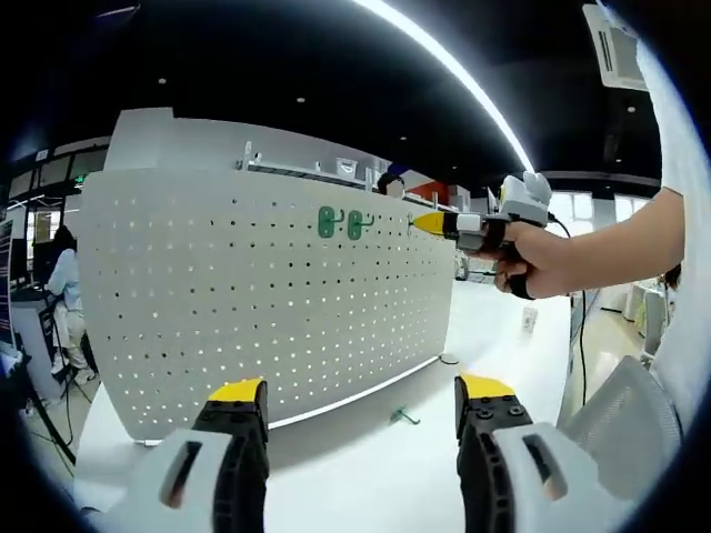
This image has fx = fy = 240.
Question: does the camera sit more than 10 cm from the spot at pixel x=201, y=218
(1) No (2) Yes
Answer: 2

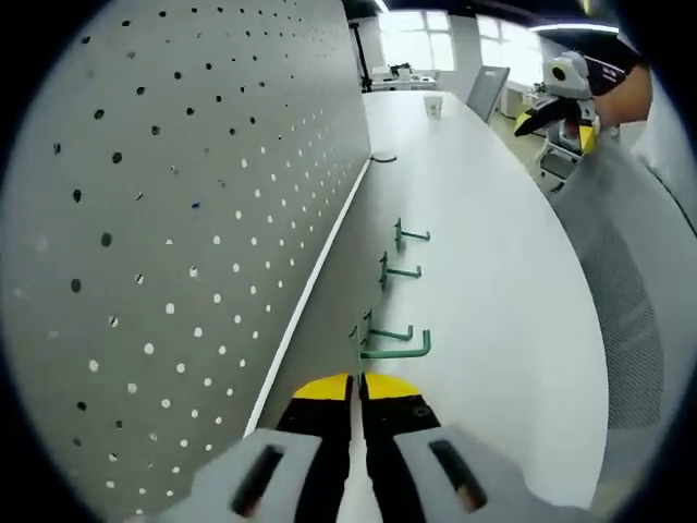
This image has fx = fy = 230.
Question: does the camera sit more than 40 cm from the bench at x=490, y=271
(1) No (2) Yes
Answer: 1

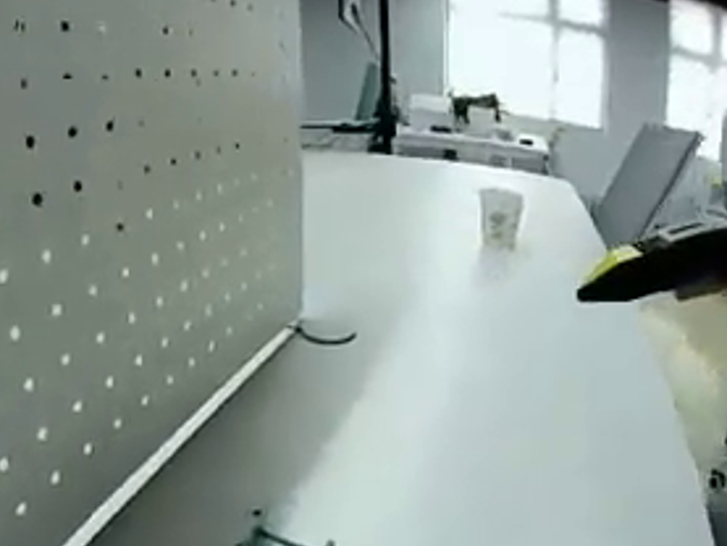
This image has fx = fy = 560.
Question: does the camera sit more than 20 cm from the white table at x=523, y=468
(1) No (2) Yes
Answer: 2

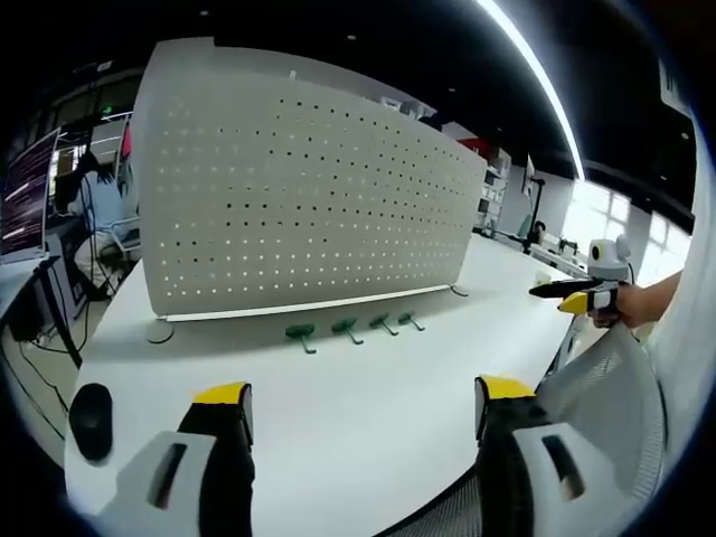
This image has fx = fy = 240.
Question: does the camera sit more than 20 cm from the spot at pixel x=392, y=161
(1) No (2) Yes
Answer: 2

